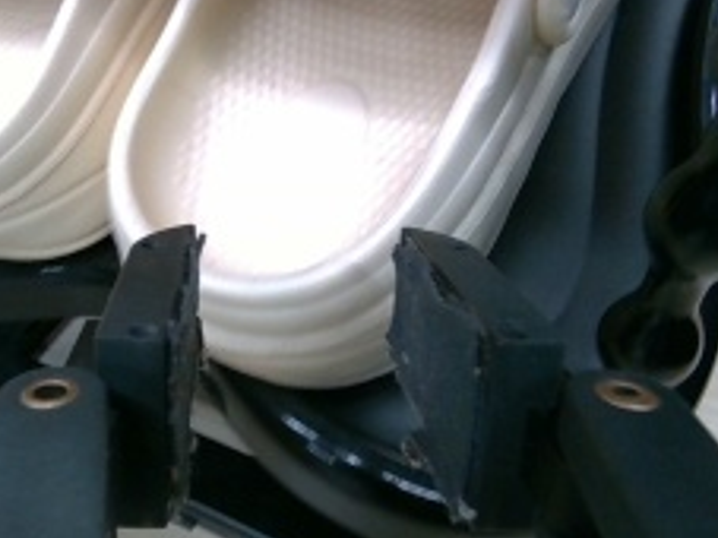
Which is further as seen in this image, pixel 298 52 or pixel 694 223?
pixel 298 52

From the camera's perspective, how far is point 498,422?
7.9 cm

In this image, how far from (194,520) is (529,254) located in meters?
0.155

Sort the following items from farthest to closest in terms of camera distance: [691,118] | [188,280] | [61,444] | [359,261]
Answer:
1. [691,118]
2. [359,261]
3. [188,280]
4. [61,444]

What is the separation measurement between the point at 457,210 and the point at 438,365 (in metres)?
0.073

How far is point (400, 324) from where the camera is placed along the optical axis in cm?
11.3

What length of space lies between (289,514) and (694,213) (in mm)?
180

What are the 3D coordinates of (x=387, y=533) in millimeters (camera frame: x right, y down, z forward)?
(6, 59, 159)

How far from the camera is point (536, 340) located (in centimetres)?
7.8

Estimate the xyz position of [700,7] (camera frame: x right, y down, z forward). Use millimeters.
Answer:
(95, -74, 210)

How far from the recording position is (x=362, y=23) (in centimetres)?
17.1

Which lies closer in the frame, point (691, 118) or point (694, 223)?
point (694, 223)

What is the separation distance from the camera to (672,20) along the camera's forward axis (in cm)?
21.2

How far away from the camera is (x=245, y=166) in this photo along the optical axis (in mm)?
169

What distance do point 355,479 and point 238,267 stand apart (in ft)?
0.177

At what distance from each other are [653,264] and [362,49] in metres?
0.086

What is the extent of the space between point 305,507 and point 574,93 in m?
0.161

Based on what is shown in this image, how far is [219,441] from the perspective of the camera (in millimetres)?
263

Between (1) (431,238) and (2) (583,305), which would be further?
(2) (583,305)

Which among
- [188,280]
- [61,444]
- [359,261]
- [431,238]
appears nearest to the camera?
[61,444]

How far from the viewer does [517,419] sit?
0.079 metres

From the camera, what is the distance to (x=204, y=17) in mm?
167

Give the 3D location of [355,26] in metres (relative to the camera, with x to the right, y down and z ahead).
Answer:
(-0.001, -0.060, 0.171)
